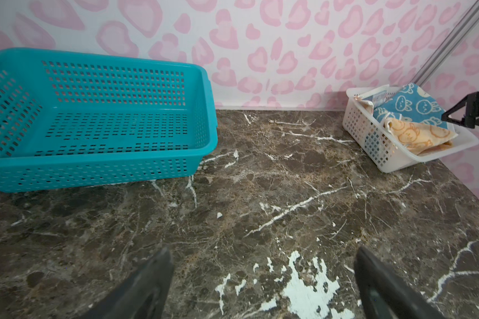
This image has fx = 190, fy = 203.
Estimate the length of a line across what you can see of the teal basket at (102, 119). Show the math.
True size ≈ 24.7 cm
Opposite edges: (107, 56), (107, 183)
Size in pixels = 183 - 56 = 127 px
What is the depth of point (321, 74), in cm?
59.3
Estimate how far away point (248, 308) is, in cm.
27.0
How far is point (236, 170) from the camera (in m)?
0.414
